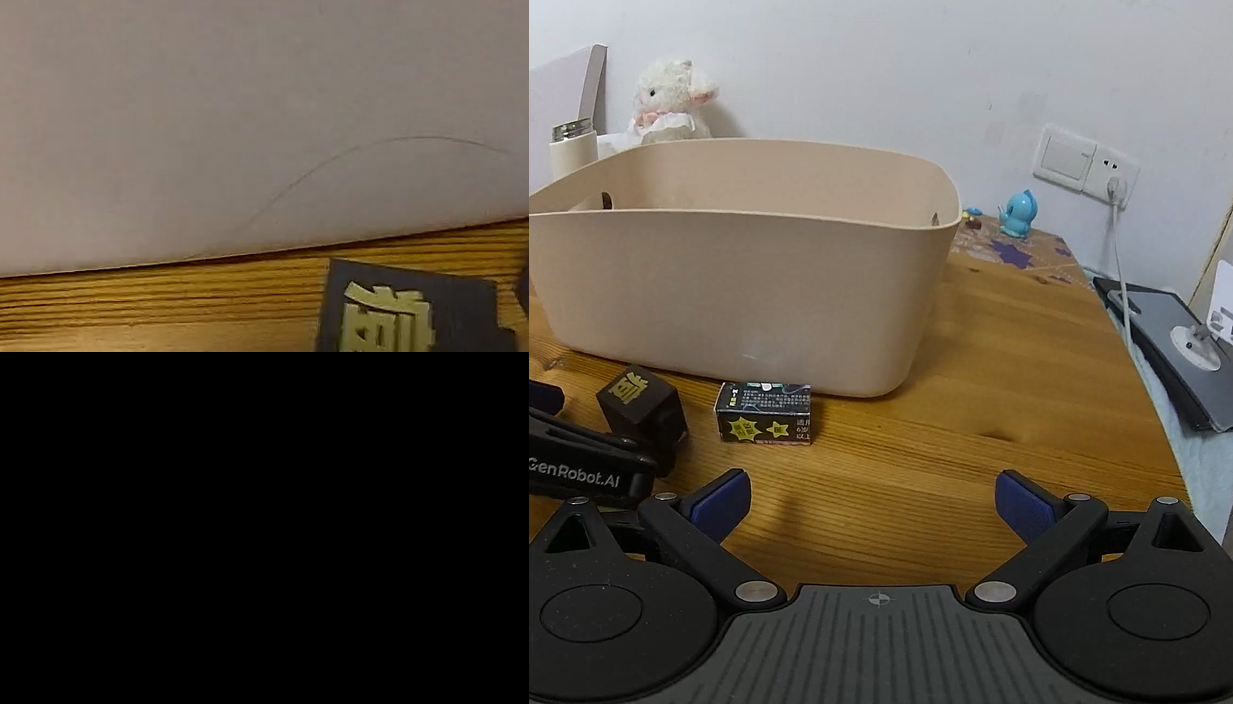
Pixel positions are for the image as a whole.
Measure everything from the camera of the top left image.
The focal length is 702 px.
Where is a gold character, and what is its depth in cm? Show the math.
Position in the image: (413, 333)
Edge pixels: (343, 320), (434, 332)
Span in the image = √((434 − 343)² + (332 − 320)²) = 92 px
Physical span ≈ 1.9 cm
Depth = focal length × physical span ÷ span in the image = 702 × 1.9 ÷ 92 = 14.5 cm
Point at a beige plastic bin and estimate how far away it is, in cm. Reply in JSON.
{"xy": [279, 31], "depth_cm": 12.4}
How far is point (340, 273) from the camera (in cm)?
15.4
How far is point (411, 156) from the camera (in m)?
0.162
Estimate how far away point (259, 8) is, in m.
0.119
